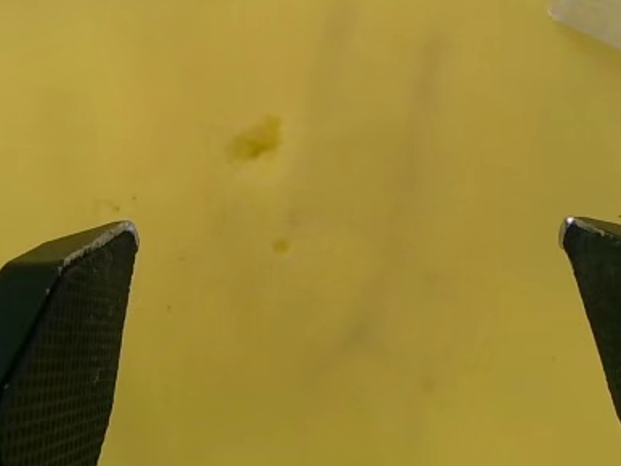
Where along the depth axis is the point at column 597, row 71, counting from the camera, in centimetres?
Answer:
18.8 cm.
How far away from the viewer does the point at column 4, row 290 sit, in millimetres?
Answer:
70 mm.
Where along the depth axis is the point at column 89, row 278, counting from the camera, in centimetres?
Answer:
8.2 cm.
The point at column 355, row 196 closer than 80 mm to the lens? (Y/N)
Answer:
N.
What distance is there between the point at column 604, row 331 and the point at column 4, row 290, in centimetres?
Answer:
8.1 cm.
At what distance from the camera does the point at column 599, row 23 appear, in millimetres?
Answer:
189 mm.
